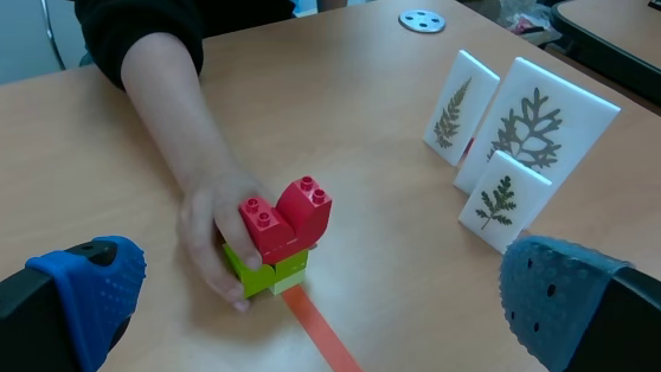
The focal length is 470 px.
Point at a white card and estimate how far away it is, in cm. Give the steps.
Position in the image: (469, 87)
Edge pixels: (437, 151), (481, 63)
Span in pixels = √((481 - 437)² + (151 - 63)²) = 98 px
Physical span ≈ 10.9 cm
Distance = focal length × physical span / span in pixels = 470 × 10.9 / 98 = 52.3 cm
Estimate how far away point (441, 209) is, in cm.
48.8
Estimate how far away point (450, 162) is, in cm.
53.6
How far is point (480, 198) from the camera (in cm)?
44.5
